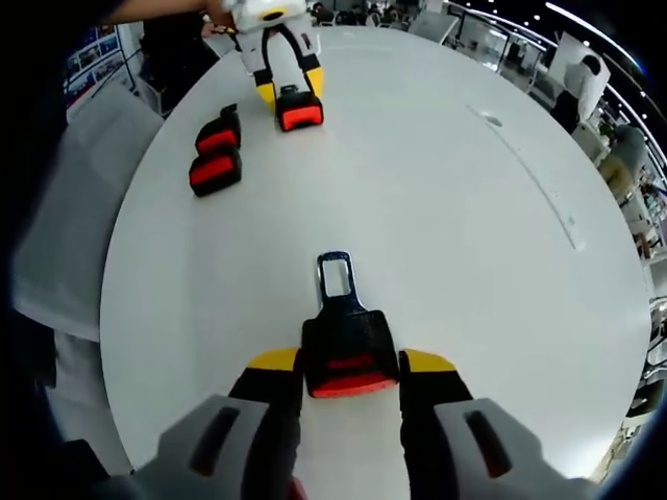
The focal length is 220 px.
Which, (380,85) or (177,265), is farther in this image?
(380,85)

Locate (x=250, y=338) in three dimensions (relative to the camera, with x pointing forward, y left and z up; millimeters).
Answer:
(129, 59, -55)

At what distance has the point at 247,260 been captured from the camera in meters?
0.152

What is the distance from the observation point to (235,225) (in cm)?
16.6

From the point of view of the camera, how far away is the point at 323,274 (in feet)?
0.480

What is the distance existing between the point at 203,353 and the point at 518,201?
33.0 centimetres

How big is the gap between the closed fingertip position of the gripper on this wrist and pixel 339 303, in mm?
33

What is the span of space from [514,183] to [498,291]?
0.499 ft

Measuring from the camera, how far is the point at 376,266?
0.151 m

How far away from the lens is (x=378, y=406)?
111 mm

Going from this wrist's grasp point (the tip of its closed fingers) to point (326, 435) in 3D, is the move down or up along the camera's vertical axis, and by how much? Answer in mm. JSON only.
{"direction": "down", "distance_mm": 51}

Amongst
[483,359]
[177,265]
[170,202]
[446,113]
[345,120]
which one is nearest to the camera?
[483,359]

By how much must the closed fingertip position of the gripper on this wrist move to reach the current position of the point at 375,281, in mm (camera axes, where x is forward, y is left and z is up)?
(20, -19, 44)

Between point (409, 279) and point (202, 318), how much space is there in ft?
0.496

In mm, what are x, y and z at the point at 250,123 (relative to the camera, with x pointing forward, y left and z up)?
(236, 119, 174)

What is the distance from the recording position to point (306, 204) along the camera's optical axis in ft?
0.569

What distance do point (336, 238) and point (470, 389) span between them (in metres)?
0.148

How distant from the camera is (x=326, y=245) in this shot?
15.8cm

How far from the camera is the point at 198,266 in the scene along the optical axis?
150 mm

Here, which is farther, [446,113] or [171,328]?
[446,113]

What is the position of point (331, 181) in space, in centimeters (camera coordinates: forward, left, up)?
(18.4, 0.8, 6.4)

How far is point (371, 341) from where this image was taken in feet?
0.354

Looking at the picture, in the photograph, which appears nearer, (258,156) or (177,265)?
(177,265)

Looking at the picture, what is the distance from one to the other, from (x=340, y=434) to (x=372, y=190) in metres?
0.185

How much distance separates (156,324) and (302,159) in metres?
0.201

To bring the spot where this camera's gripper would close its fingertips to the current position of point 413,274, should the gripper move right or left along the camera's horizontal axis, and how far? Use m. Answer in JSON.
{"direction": "right", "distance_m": 0.047}

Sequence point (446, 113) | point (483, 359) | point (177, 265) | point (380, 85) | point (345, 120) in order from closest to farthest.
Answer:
1. point (483, 359)
2. point (177, 265)
3. point (345, 120)
4. point (446, 113)
5. point (380, 85)
